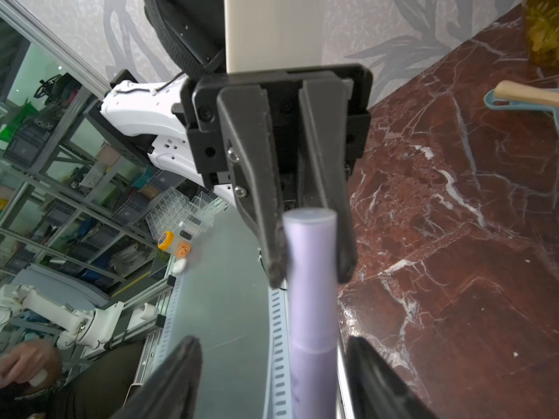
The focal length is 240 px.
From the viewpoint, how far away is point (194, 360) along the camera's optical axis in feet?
0.286

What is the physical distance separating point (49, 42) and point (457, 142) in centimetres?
84.0

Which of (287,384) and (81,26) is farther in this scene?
(81,26)

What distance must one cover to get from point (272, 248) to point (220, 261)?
61.0 centimetres

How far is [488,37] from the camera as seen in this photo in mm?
484

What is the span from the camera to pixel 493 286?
0.925 feet

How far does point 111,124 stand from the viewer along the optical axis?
1.076 ft

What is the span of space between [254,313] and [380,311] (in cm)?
24.5

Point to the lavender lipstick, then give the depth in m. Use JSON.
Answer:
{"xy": [311, 308], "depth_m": 0.072}

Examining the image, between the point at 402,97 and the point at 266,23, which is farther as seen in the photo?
the point at 402,97

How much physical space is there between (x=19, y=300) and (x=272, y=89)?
86.8cm

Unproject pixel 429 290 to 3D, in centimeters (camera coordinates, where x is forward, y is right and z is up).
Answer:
(31.9, 19.8, -10.0)

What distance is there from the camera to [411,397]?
0.065 meters

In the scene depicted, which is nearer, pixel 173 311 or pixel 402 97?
pixel 402 97

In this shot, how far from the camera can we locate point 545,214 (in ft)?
0.947

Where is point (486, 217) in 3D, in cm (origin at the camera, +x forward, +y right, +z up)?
(32.3, 27.5, -1.0)

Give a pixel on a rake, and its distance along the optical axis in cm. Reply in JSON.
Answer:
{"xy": [540, 97], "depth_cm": 31.5}

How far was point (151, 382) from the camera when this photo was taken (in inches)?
2.66

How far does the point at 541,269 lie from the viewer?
0.266 meters
